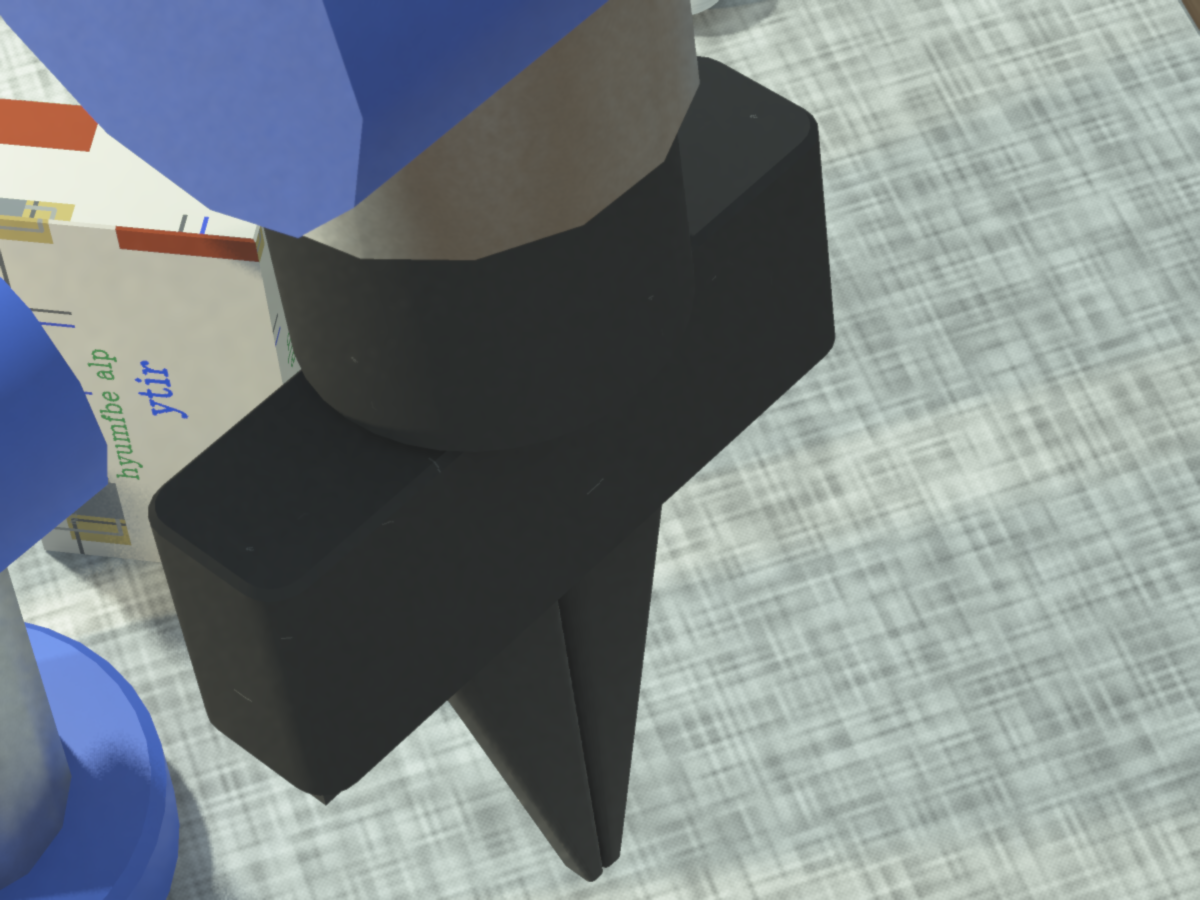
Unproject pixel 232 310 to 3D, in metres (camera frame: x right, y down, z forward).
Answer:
(-0.104, -0.039, 1.087)

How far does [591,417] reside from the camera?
612mm

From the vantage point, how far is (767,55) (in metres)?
1.312

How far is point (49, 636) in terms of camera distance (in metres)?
1.144

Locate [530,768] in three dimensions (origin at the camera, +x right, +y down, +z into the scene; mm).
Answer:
(-13, 59, 708)

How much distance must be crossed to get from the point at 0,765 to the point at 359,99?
587 mm

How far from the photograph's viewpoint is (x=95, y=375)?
112.3 cm

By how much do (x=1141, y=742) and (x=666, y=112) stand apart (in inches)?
23.79

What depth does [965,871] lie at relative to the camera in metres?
1.122

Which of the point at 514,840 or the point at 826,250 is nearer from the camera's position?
the point at 826,250

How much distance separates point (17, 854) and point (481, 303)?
54.0cm

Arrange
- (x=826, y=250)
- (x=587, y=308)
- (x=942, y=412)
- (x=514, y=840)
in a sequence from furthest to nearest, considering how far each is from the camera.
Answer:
1. (x=942, y=412)
2. (x=514, y=840)
3. (x=826, y=250)
4. (x=587, y=308)

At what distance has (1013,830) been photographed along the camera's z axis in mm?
1129

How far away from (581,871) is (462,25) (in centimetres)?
27.9

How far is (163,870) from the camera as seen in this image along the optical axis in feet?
3.663

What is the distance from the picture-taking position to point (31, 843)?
1.091m

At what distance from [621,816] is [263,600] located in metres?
0.163

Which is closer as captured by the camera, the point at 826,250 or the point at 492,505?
the point at 492,505

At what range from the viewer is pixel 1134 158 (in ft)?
4.192

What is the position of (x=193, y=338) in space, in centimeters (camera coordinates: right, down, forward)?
(-11.6, -3.2, 110.1)

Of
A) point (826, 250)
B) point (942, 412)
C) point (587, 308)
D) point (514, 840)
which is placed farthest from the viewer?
point (942, 412)

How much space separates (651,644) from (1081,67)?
0.272m
